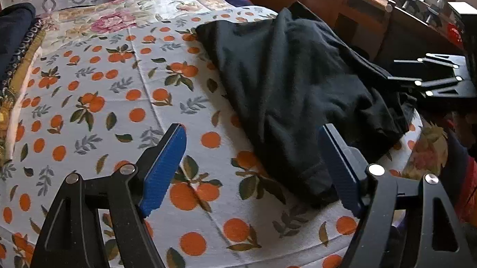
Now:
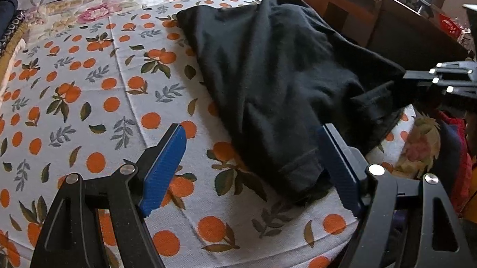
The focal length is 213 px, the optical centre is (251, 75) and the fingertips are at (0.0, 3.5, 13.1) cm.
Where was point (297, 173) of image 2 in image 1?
[314, 179]
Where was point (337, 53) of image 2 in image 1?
[348, 68]
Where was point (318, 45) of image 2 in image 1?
[330, 59]
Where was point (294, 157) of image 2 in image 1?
[311, 165]
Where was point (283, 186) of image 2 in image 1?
[301, 190]
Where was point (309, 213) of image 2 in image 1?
[323, 215]
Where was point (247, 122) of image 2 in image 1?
[268, 133]
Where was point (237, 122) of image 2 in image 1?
[258, 133]
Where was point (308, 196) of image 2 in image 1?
[323, 199]
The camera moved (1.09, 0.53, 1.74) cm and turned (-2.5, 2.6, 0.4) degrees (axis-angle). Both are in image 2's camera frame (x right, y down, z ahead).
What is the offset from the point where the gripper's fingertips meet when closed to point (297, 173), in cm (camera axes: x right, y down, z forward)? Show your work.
Same point in image 1: (314, 179)
Lens distortion: too large to triangulate
Depth ≈ 14.6 cm
Right of the camera ≈ 3.4 cm
Down from the camera ≈ 7.4 cm
Offset = (right, down, depth) − fingertips = (3.4, 7.4, 14.6) − (0.0, 3.5, 13.1) = (3.4, 3.9, 1.5) cm
Between the fingers? no
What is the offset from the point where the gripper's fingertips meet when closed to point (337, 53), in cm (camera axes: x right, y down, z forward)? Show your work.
Same point in image 1: (348, 68)
Lens distortion: small
Corrected for the turn = (348, 68) rotated by (2.5, -2.6, -0.4) degrees = (337, 58)
Shift in y = 58 − 53 = 5 px, too small to triangulate
Depth ≈ 27.1 cm
Right of the camera ≈ 11.6 cm
Down from the camera ≈ -3.0 cm
Offset = (right, down, depth) − fingertips = (11.6, -3.0, 27.1) − (0.0, 3.5, 13.1) = (11.6, -6.5, 14.0) cm
Between the fingers? no
